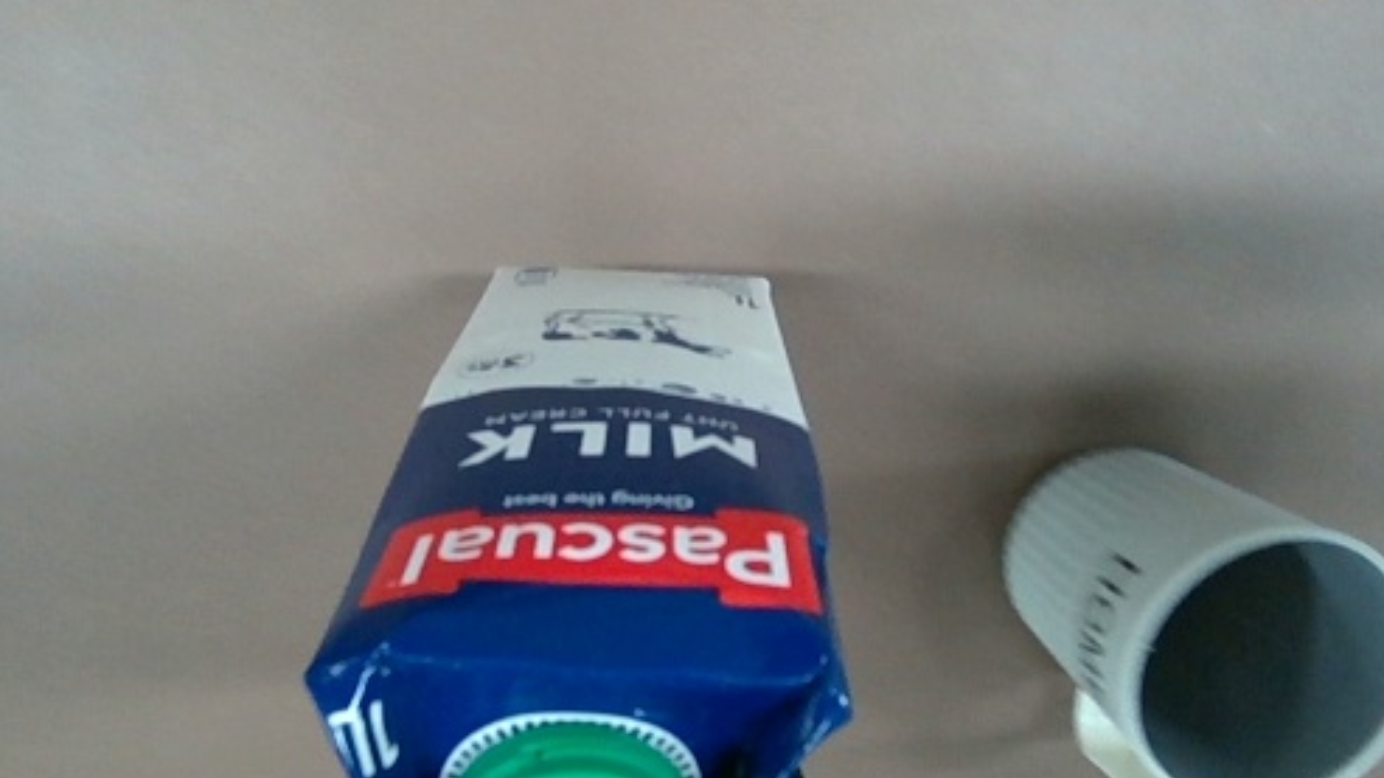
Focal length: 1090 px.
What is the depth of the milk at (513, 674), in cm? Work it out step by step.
Actual size ≈ 6.1 cm
Edges: (310, 678), (840, 668)
Size in the image = √((840 − 310)² + (678 − 668)²) = 530 px
Distance from the camera = focal length × actual size ÷ size in the image = 1090 × 6.1 ÷ 530 = 12.5 cm
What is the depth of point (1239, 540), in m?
0.281
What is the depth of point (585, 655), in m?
0.122
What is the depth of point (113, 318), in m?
0.345
